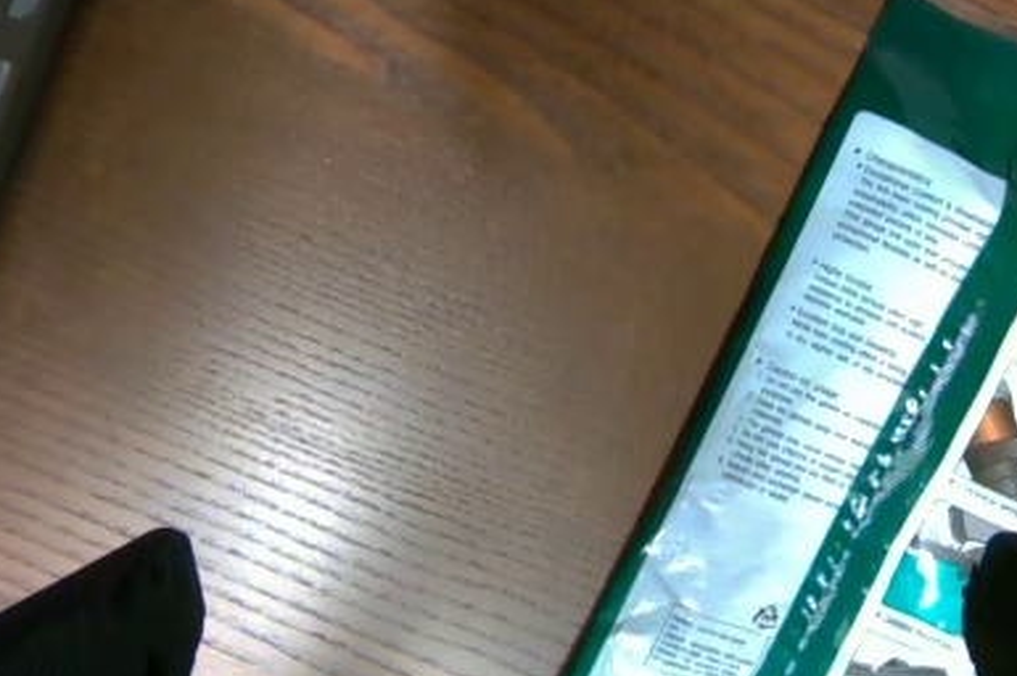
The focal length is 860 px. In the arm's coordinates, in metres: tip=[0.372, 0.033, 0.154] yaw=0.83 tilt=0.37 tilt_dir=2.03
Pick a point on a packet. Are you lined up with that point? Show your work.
Packet: at (1013, 225)
Where the gripper would land: (498, 329)
Error right in the image ~ 0.151 m
Error up in the image ~ 0.034 m
Image right, in the arm's axes = (cos(yaw), sin(yaw)) = (cos(0.83), sin(0.83)) = (0.675, 0.738)
Image up, in the arm's axes = (-sin(yaw), cos(yaw)) = (-0.738, 0.675)
Move = error right * image right + error up * image up = 0.151 * (0.675, 0.738) + 0.034 * (-0.738, 0.675) = (0.077, 0.134) m
Target = tip + move = (0.372, 0.033) + (0.077, 0.134) = (0.449, 0.167) m
Length of the move = sqrt(0.077**2 + 0.134**2) = 0.155 m
Lined up (within 0.02 m)? 0.155 >= 0.02, so no
